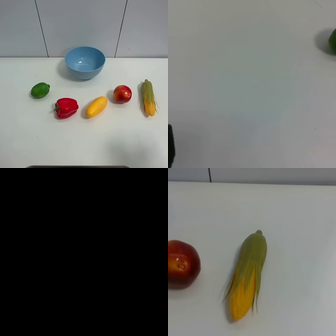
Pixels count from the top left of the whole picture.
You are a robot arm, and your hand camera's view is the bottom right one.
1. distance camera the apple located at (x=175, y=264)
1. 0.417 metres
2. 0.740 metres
1.
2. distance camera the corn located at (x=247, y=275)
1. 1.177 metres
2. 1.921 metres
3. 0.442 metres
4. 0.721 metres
3.
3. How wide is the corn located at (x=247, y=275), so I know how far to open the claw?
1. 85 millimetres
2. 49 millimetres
2.
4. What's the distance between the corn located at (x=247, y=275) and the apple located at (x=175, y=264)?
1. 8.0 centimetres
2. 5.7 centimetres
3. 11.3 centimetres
3.
